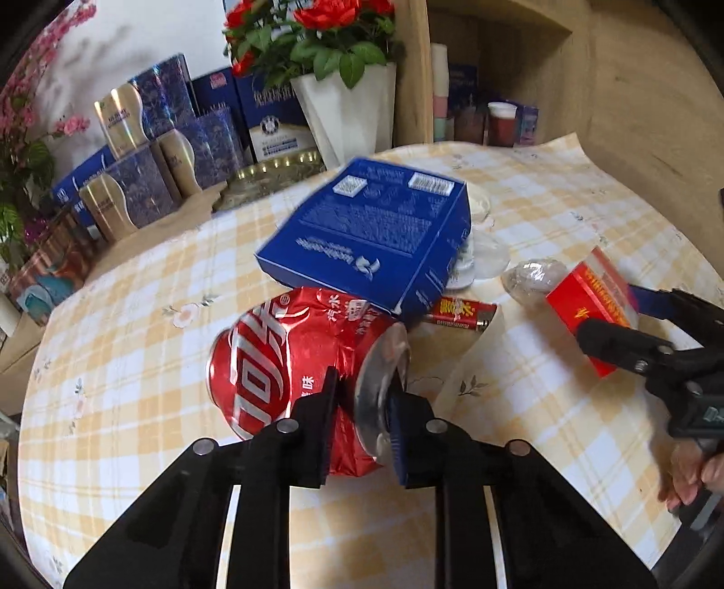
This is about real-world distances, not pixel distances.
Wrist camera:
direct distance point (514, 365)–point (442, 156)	36.9 cm
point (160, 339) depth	20.6 cm
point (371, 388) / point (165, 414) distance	16.5 cm
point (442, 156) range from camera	40.1 cm
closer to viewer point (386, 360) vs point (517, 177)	point (386, 360)
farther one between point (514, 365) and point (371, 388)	point (514, 365)
